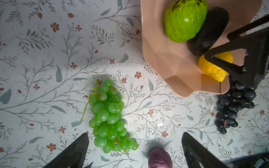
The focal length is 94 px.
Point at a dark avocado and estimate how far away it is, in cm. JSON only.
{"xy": [208, 31], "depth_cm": 18.4}
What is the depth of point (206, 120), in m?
0.275
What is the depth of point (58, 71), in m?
0.205
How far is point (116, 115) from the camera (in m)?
0.176
